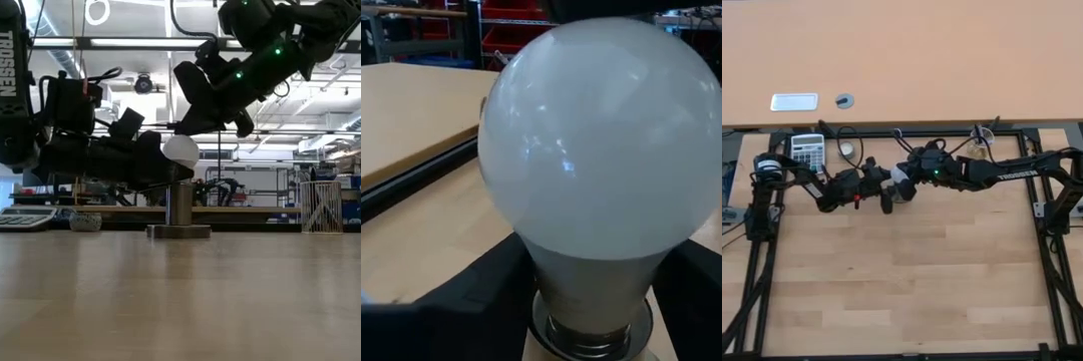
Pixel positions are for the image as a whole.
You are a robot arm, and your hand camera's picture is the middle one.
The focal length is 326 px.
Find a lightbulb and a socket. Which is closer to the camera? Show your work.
Lightbulb: pixel (606, 140), depth ≈ 5.6 cm
Socket: pixel (589, 336), depth ≈ 9.5 cm
Compare the depths: 5.6 < 9.5
Answer: lightbulb
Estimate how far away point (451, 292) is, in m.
0.06
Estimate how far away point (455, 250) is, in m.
0.25
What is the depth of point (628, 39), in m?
0.06
